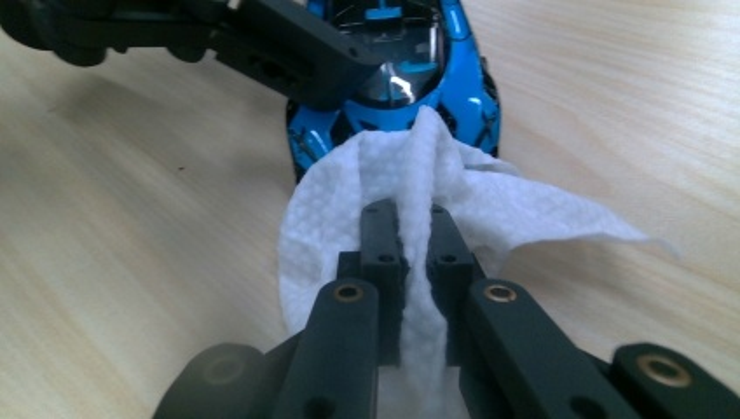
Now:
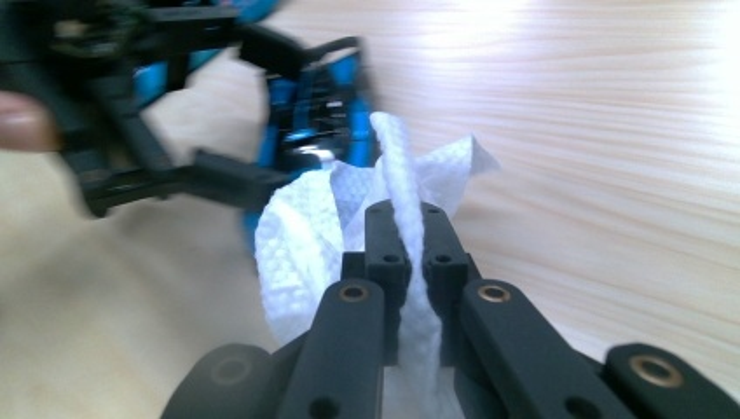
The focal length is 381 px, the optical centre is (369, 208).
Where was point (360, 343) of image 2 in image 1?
on the gripper
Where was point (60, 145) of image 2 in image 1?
moved
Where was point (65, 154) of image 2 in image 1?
moved
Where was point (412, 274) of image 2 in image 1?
moved
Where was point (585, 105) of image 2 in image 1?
[723, 72]
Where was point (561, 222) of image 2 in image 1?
[707, 215]
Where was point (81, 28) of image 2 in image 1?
out of view
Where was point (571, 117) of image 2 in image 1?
[706, 84]
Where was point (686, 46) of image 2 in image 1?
out of view
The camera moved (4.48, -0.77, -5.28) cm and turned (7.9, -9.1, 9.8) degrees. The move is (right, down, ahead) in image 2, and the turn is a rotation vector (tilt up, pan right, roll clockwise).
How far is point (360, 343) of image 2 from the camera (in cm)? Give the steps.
In image 1: it moves with the camera, so can't triangulate
Estimated depth ≈ 5.3 cm
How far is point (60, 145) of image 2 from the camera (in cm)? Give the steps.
In image 1: it moved, so can't triangulate
Estimated depth ≈ 13.0 cm
